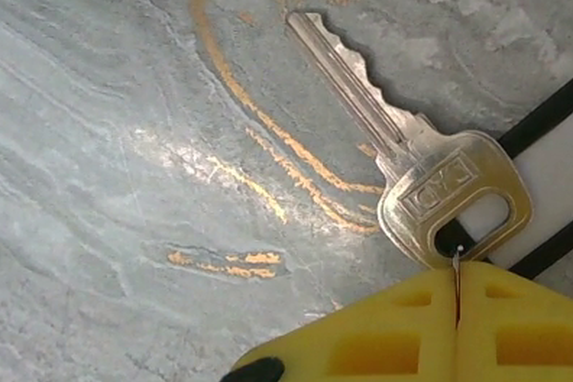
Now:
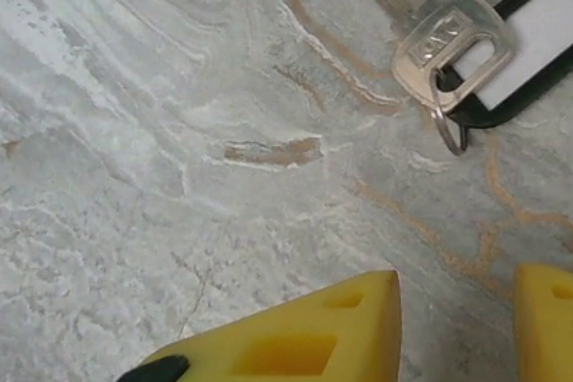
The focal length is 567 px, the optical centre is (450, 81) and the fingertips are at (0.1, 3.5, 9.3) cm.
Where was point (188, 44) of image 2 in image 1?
[82, 110]
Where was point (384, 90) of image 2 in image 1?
[357, 205]
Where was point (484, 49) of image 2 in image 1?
[494, 205]
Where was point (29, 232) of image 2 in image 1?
out of view
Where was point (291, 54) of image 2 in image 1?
[231, 144]
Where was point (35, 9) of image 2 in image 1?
out of view
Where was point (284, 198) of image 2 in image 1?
[249, 312]
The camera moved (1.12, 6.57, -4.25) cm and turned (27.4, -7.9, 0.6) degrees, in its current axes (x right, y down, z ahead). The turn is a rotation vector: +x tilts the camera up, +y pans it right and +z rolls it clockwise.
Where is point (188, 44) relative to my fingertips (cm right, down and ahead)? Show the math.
Same point in image 1: (82, 110)
Lens distortion: small
With the camera's turn undone = (82, 110) rotated by (-27.4, 7.9, -0.6) degrees = (143, 401)
Disparity in y = 401 - 44 = 357 px
Pixels from centre = 401 - 81 = 320 px
Depth = (focal length * move down - pixels from centre * move ahead) / disparity = (567 * 6.57 - 320 * (-4.25)) / 357 = (3725.19 - (-1360)) / 357 = 5085.19 / 357 = 14.2 cm
Right of the camera = (x - centre x) * depth / focal length = (188 - 450) * 14.2 / 567 = -6.6 cm
Down from the camera = (y - centre y) * depth / focal length = (44 - 81) * 14.2 / 567 = -0.9 cm
Offset = (right, down, depth) - fingertips = (-6.6, -0.9, 14.2) - (0.1, 3.5, 9.3) = (-6.7, -4.4, 4.9) cm
Between the fingers? no
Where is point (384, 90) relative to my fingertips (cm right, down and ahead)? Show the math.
Same point in image 1: (357, 205)
Lens distortion: small
With the camera's turn undone = (357, 205) rotated by (-27.4, 7.9, -0.6) degrees = (427, 548)
Disparity in y = 548 - 90 = 458 px
Pixels from centre = 548 - 81 = 467 px
Depth = (focal length * move down - pixels from centre * move ahead) / disparity = (567 * 6.57 - 467 * (-4.25)) / 458 = (3725.19 - (-1984.75)) / 458 = 5709.94 / 458 = 12.5 cm
Right of the camera = (x - centre x) * depth / focal length = (384 - 450) * 12.5 / 567 = -1.5 cm
Down from the camera = (y - centre y) * depth / focal length = (90 - 81) * 12.5 / 567 = 0.2 cm
Offset = (right, down, depth) - fingertips = (-1.5, 0.2, 12.5) - (0.1, 3.5, 9.3) = (-1.6, -3.3, 3.2) cm
Between the fingers? no
